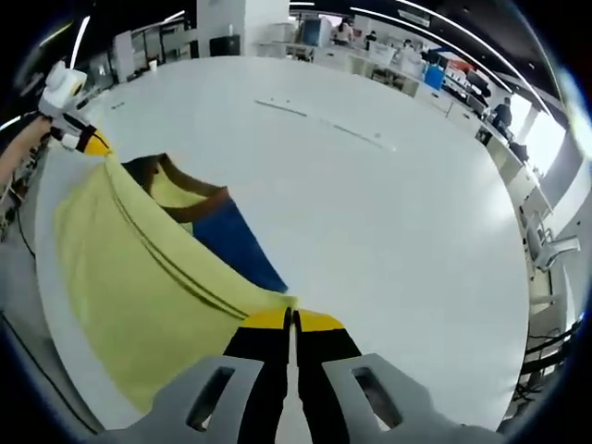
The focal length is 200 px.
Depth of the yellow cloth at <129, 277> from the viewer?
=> Somewhere near 14 centimetres.
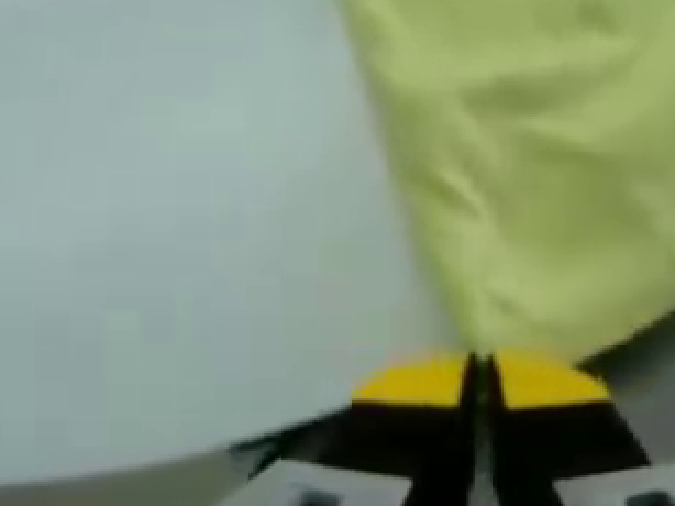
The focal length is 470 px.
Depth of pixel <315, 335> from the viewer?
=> Somewhere near 14 centimetres.
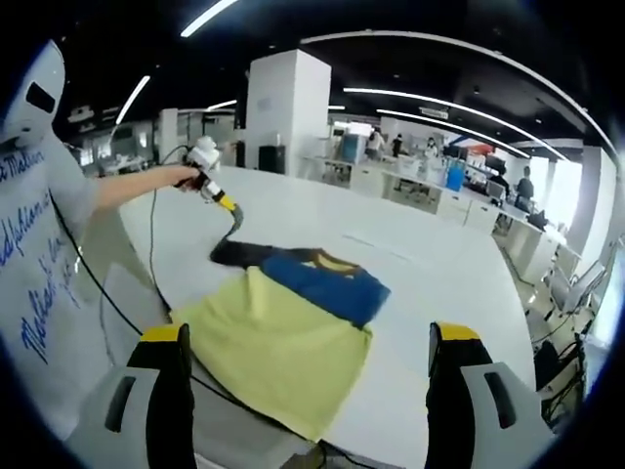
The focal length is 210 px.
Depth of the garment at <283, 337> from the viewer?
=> Somewhere near 34 centimetres.
